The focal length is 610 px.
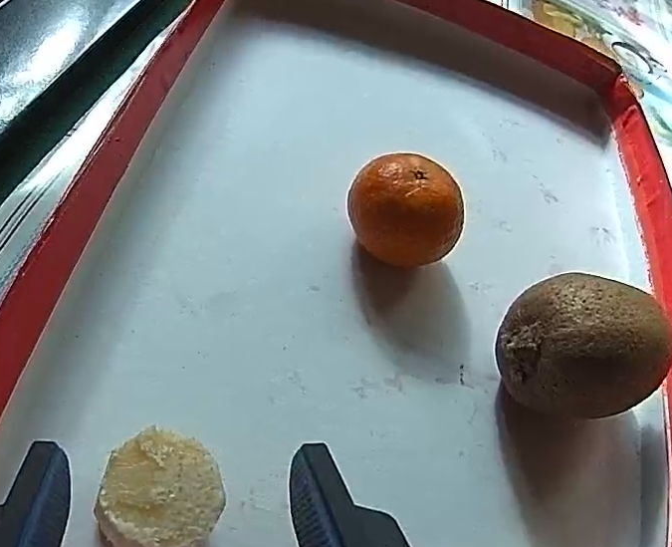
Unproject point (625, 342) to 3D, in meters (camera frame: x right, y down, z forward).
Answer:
(0.079, 0.017, 0.152)

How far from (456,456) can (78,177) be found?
0.422 ft

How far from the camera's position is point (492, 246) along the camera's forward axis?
0.21 meters

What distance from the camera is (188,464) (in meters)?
0.12

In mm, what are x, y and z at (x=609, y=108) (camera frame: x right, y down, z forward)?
(141, -81, 278)

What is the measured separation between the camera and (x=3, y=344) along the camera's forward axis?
12.7 cm

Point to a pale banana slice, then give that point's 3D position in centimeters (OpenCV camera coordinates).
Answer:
(159, 493), at (-3.4, 4.5, 11.5)

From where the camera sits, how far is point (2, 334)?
0.13 meters

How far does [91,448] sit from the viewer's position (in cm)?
13.8

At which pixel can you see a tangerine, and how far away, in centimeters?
(406, 209), 17.6 centimeters

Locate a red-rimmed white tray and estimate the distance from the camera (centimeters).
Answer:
(647, 184), 24.0 centimeters

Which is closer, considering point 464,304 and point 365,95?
point 464,304

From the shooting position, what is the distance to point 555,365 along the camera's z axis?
0.498 feet

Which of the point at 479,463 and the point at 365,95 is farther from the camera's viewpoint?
the point at 365,95

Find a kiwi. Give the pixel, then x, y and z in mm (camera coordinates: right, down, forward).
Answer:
(582, 344), at (65, 17, 149)

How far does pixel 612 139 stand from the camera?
273 millimetres

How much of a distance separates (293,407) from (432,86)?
16.4cm

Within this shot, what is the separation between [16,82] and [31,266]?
4.25 inches

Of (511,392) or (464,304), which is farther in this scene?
(464,304)

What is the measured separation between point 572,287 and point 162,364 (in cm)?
11.3

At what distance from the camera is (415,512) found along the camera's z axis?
15.3cm
